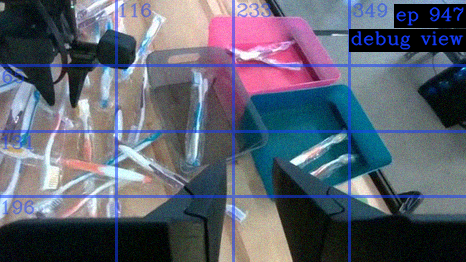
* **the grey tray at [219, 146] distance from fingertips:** 30.7 cm
